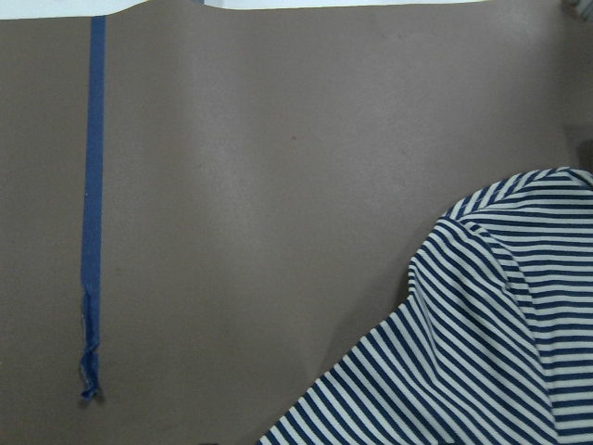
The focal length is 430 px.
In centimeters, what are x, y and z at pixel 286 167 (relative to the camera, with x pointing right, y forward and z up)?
(-0.6, 26.5, 3.5)

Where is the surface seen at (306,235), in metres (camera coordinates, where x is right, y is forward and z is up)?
(0.005, 0.247, -0.006)

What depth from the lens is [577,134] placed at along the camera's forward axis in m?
0.297

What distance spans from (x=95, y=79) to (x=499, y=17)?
0.999ft

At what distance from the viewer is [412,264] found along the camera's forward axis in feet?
0.791

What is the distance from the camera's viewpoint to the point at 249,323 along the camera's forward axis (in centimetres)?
22.3

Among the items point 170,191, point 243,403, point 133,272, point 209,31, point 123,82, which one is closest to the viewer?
point 243,403

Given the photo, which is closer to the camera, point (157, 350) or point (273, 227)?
point (157, 350)

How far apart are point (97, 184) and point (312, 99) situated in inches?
5.70

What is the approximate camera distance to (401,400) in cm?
20.9

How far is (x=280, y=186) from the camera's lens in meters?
0.259

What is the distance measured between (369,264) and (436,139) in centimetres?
10.2

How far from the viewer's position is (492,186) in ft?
0.885

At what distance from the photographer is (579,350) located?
0.233 metres

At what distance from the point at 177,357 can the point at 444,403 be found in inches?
5.27

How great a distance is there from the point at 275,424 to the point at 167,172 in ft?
0.496

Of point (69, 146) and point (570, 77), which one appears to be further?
point (570, 77)

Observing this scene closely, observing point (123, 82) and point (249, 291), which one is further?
point (123, 82)

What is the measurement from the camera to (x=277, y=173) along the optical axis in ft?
0.861

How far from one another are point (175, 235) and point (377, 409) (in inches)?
5.49

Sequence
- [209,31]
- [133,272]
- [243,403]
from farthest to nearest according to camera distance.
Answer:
[209,31]
[133,272]
[243,403]

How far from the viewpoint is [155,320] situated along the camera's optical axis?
0.722 ft

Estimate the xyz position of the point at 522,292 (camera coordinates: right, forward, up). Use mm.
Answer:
(126, 241, -38)
